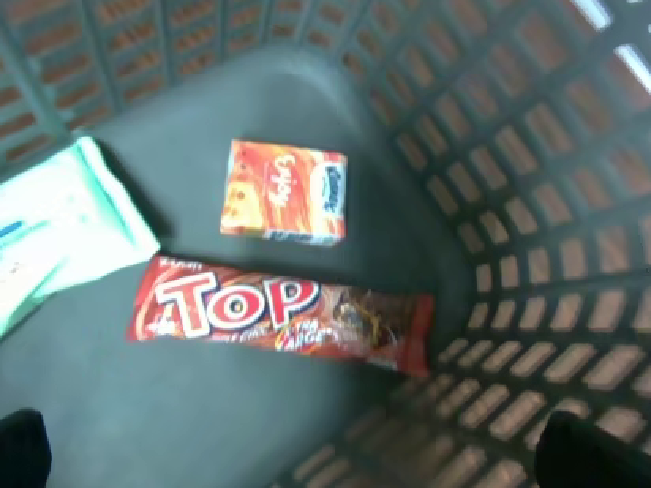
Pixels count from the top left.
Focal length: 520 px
How far forward until the jaws are level with the pale green pouch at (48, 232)? I need it in cm. No need to be exact. Spell it out.
=> Eighteen centimetres.
Is the target, the pale green pouch, left or right of where the fingers are?
=> Left.
